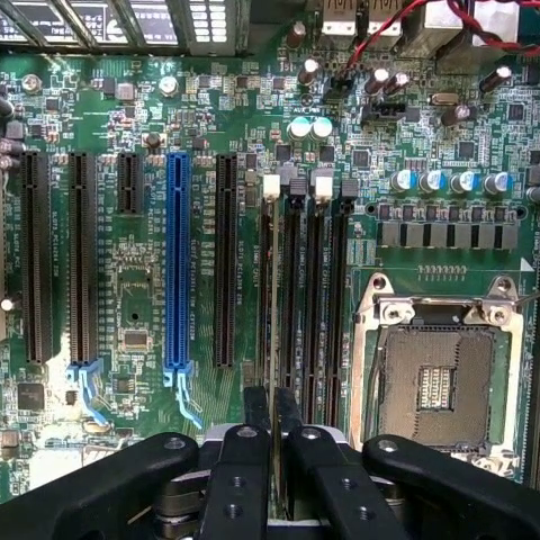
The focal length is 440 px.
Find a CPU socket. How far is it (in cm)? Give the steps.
Position in the image: (435, 388)
Edges: (352, 359), (520, 366)
Span in the image = sqrt((520 - 352)^2 + (366 - 359)^2) = 168 px
Physical span: about 7.6 cm
Depth = focal length * physical span / span in the image = 440 * 7.6 / 168 = 19.9 cm
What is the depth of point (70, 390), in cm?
19.7
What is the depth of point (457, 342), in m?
0.195
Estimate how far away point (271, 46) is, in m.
0.186
